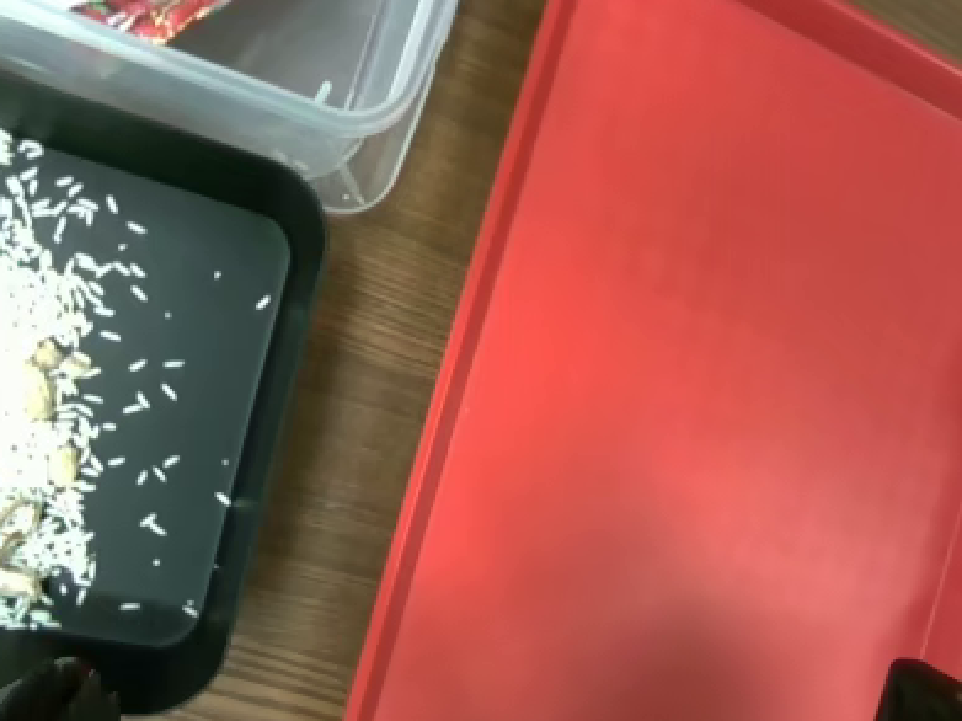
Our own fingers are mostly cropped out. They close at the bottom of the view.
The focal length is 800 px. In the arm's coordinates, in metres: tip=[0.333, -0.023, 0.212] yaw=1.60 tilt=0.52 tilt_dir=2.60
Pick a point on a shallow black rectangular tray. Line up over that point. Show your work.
Shallow black rectangular tray: at (262, 471)
Going straight down, the gripper lands at: (323, 491)
Error right in the image: about -0.023 m
Error up in the image: about 0.010 m
Image right, in the arm's axes = (cos(yaw), sin(yaw)) = (cos(1.60), sin(1.60)) = (-0.029, 1.000)
Image up, in the arm's axes = (-sin(yaw), cos(yaw)) = (-1.000, -0.029)
Move = error right * image right + error up * image up = -0.023 * (-0.029, 1.000) + 0.010 * (-1.000, -0.029) = (-0.009, -0.023) m
Goal = tip + move = (0.333, -0.023) + (-0.009, -0.023) = (0.324, -0.046) m
Length of the move = sqrt((-0.009)^2 + (-0.023)^2) = 0.025 m
Lined up before the move (within 0.02 m)? 0.025 >= 0.02, so no
